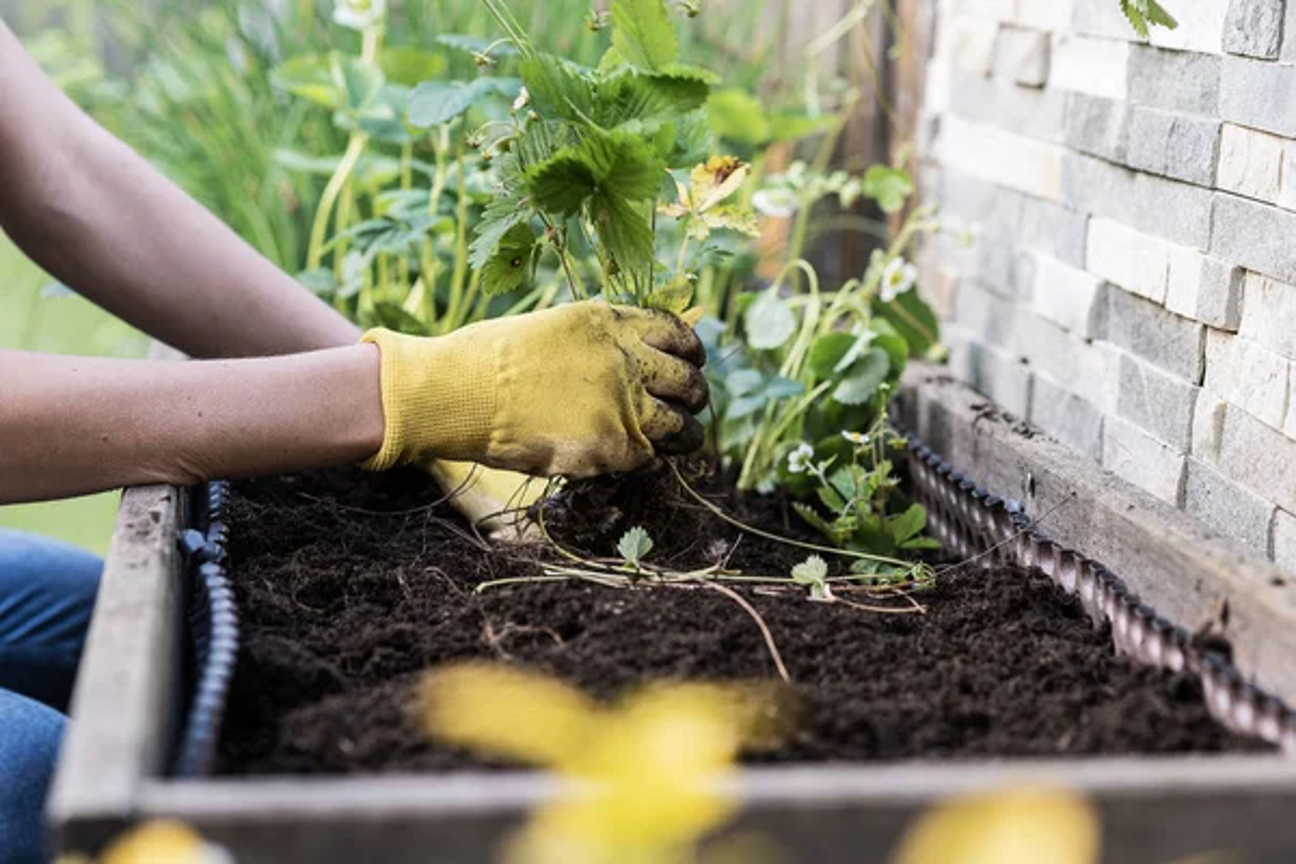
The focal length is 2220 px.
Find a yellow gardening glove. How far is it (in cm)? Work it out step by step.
Position in the image: (545, 392)
Edge pixels: (385, 400), (705, 383)
Size in the image = √((705 - 385)² + (400 - 383)²) = 320 px
Real size ≈ 19.4 cm
Distance from the camera = focal length × real size / size in the image = 2220 × 19.4 / 320 = 134.6 cm
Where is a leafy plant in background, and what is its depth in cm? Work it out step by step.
Position in the image: (826, 379)
Edge pixels: (821, 530), (839, 176)
Size in the image = √((839 - 821)² + (530 - 176)²) = 354 px
Real size ≈ 25.9 cm
Distance from the camera = focal length × real size / size in the image = 2220 × 25.9 / 354 = 162.4 cm
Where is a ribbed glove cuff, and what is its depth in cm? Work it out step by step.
Position in the image: (433, 400)
Edge pixels: (424, 340), (439, 456)
Size in the image = √((439 - 424)² + (456 - 340)²) = 117 px
Real size ≈ 7.0 cm
Distance from the camera = focal length × real size / size in the image = 2220 × 7.0 / 117 = 132.8 cm
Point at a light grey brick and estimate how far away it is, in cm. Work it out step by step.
Position in the image: (1139, 199)
Edge pixels: (1063, 173), (1208, 223)
Size in the image = √((1208 - 1063)² + (223 - 173)²) = 153 px
Real size ≈ 10.1 cm
Distance from the camera = focal length × real size / size in the image = 2220 × 10.1 / 153 = 146.5 cm
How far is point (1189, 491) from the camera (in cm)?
140.8
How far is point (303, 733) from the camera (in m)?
1.08
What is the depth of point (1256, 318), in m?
1.32
